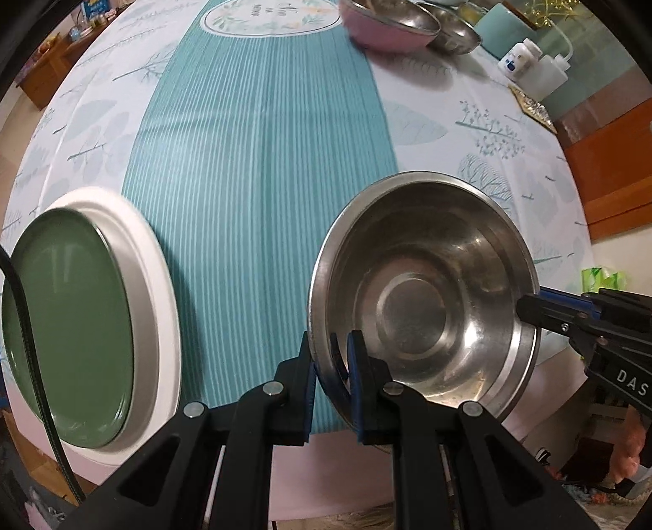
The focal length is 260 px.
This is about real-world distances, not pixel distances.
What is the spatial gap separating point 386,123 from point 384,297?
15.6 cm

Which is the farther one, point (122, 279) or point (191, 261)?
point (191, 261)

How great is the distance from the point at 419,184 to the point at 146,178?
19.4 centimetres

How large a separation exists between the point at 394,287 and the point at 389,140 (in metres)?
0.128

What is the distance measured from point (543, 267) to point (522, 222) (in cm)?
5.8

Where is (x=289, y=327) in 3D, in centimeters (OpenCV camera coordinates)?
(-2.3, 4.0, 16.0)

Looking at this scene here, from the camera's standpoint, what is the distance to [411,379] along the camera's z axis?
0.145 m

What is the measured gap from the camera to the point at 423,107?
216 millimetres

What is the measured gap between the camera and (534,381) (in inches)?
7.39

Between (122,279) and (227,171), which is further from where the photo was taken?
(227,171)

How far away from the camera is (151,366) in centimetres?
11.8

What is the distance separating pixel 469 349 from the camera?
0.151 m

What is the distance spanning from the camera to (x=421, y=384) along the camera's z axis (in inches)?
5.65

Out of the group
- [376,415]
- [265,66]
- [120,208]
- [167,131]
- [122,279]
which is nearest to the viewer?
[376,415]

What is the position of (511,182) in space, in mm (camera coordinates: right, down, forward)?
(206, -94, 222)

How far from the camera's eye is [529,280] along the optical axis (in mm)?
129

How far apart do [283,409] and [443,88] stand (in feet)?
1.118

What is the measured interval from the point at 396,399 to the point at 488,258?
128mm

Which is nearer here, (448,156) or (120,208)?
(120,208)

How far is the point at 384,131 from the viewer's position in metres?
0.200

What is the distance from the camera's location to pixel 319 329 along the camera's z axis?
0.098m

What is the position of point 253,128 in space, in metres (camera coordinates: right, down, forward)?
(-0.058, -0.110, 0.180)

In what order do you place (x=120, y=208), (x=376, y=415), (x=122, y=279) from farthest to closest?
1. (x=120, y=208)
2. (x=122, y=279)
3. (x=376, y=415)
